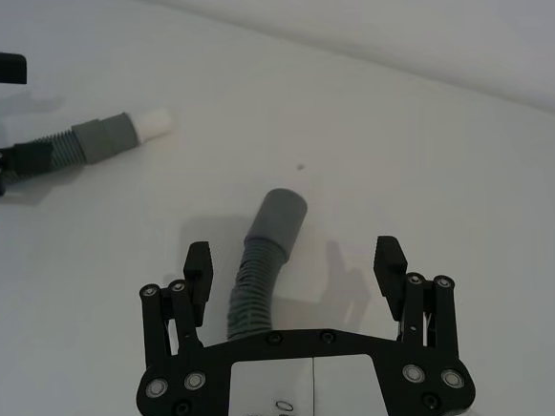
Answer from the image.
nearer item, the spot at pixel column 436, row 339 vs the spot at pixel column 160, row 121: the spot at pixel column 436, row 339
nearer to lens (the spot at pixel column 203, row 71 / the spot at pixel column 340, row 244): the spot at pixel column 340, row 244
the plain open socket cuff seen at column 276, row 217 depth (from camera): 21.4 cm
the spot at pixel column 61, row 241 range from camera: 21.9 cm
